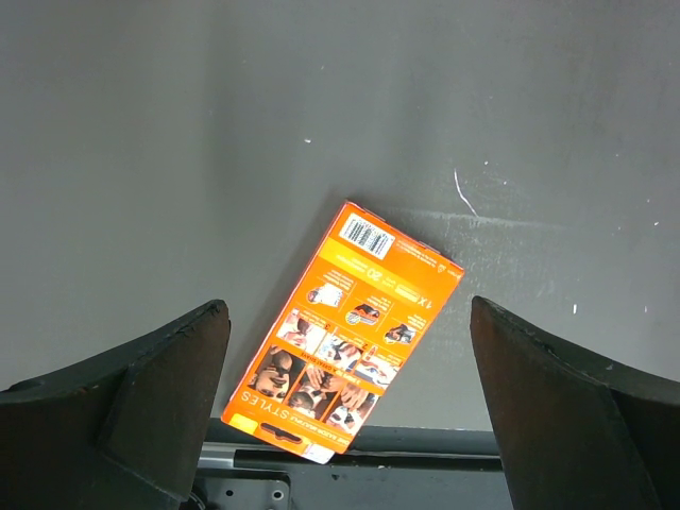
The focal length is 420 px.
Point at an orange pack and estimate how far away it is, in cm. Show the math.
Location: (374, 287)
Endpoints: (283, 309), (396, 374)
Span in pixels = √((396 - 283)² + (374 - 309)²) = 130 px
Real span ≈ 9.8 cm
Depth = focal length × real span / span in pixels = 420 × 9.8 / 130 = 31.7 cm
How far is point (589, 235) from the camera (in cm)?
32.0
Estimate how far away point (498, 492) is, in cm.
37.2
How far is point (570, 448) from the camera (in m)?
0.081
